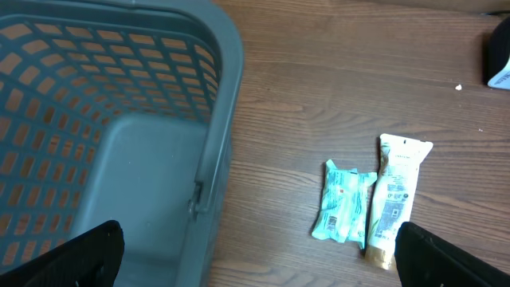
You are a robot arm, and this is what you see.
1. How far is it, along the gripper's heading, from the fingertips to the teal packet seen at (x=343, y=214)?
Roughly 241 mm ahead of the tips.
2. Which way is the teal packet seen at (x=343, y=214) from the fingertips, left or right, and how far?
About 135 mm to the right.
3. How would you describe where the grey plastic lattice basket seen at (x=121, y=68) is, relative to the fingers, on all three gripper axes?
Should be 167 mm to the left, 16 mm up and 257 mm forward.
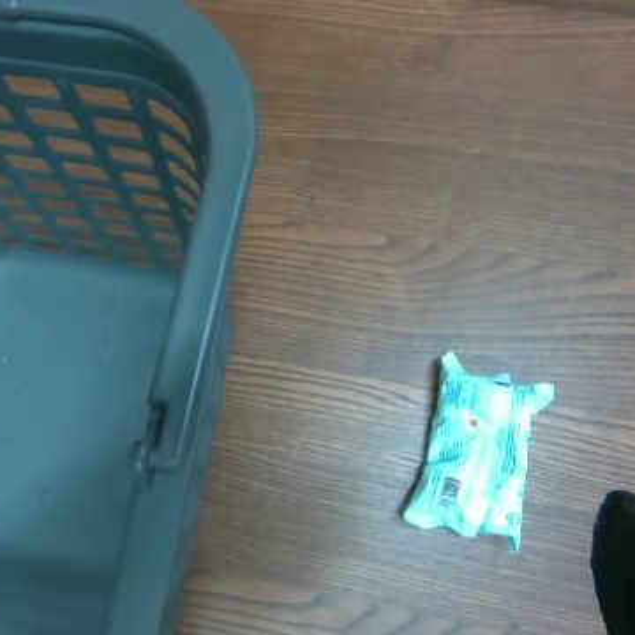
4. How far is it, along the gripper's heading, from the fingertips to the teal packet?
Roughly 233 mm ahead of the tips.
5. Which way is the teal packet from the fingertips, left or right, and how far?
About 128 mm to the right.
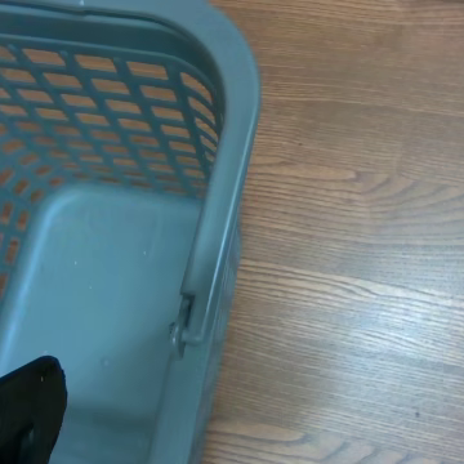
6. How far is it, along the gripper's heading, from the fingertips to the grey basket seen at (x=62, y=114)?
Roughly 278 mm ahead of the tips.
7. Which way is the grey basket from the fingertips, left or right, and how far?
About 179 mm to the left.
